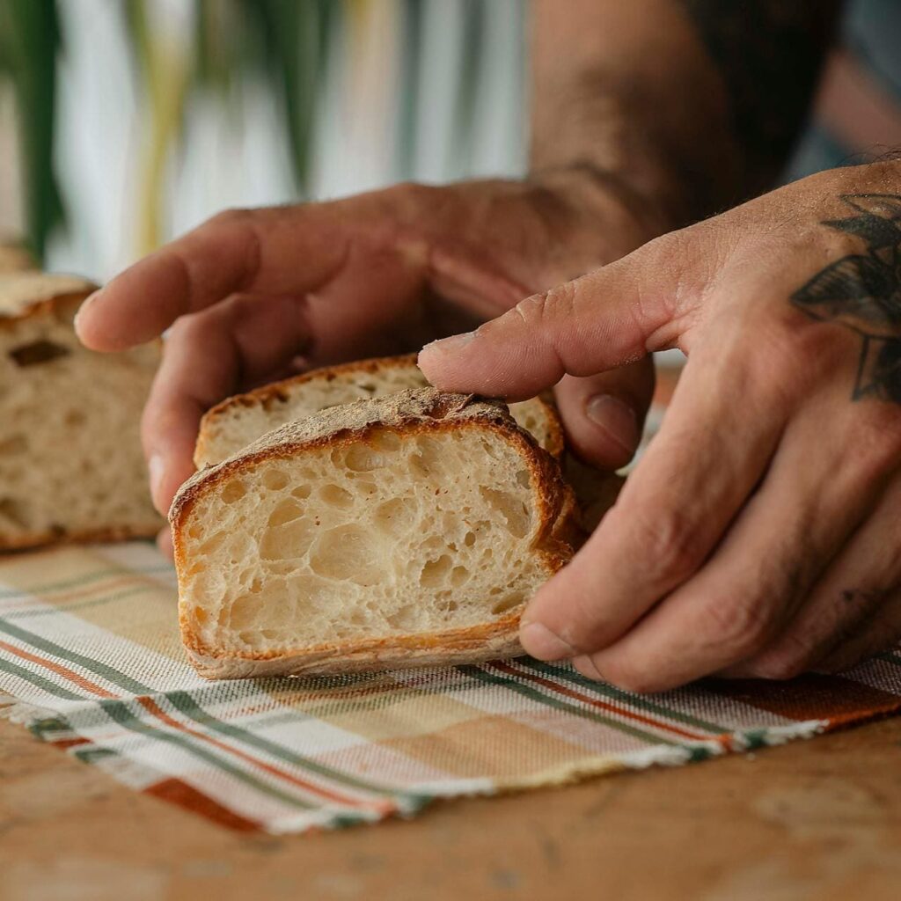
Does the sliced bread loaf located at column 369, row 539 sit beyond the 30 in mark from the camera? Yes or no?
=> No.
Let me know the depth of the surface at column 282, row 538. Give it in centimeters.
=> I'd estimate 44.8 cm.
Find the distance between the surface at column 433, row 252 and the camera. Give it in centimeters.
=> Roughly 60.6 cm from the viewpoint.
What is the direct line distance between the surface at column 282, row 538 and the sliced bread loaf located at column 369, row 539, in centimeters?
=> approx 2.3 cm
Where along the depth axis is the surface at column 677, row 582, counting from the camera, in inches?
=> The surface at column 677, row 582 sits about 15.9 in away.
